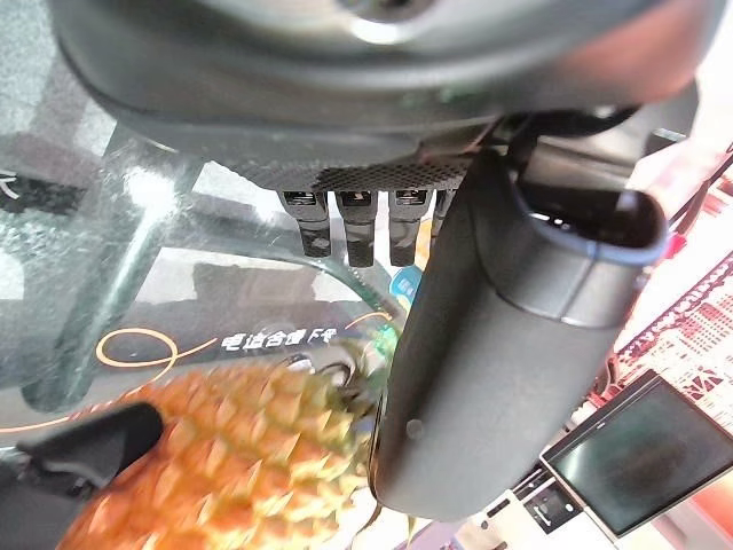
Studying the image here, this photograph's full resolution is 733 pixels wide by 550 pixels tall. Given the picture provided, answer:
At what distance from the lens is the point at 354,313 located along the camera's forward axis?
22.38 inches

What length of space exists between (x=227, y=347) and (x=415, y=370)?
0.434 m

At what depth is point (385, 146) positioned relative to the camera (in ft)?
0.188

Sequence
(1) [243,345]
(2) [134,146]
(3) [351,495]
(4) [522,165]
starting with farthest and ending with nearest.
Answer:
(1) [243,345] > (2) [134,146] > (3) [351,495] > (4) [522,165]

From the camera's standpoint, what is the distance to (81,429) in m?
0.117

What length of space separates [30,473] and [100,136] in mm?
208

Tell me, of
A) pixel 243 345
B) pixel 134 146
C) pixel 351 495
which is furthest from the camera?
pixel 243 345

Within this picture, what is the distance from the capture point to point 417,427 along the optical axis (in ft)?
0.244

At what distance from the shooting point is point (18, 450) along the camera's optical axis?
0.347 feet

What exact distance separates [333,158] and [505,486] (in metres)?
0.080

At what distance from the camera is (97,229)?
25.8 cm

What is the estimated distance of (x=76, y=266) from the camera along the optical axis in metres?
0.268

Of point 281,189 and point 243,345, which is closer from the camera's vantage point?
point 281,189

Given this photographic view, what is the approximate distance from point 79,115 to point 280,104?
0.800 feet

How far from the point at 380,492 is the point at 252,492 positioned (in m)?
0.060

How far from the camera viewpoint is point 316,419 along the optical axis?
0.490 feet

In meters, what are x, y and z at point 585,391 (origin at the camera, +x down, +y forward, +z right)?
(0.018, 0.062, 0.037)

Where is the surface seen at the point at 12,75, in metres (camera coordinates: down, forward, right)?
(-0.114, 0.174, -0.193)

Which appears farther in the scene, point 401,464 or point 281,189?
point 281,189

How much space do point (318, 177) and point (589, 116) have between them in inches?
2.66

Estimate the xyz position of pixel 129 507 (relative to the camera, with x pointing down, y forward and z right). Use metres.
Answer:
(0.074, 0.117, -0.085)

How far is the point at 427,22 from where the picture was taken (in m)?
0.038

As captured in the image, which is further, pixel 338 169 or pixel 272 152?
pixel 338 169
